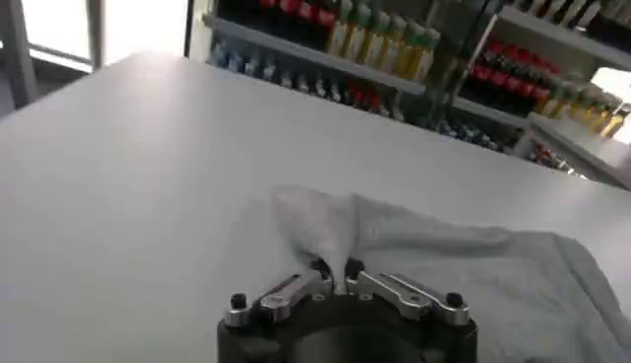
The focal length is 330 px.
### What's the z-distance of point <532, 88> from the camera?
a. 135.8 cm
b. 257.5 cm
a.

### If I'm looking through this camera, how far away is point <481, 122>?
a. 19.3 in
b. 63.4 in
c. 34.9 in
b.

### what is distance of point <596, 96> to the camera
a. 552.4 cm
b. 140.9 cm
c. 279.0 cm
b.

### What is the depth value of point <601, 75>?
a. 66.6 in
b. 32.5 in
a.

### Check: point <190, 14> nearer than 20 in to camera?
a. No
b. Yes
a.

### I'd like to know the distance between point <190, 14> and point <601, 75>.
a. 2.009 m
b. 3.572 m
a.

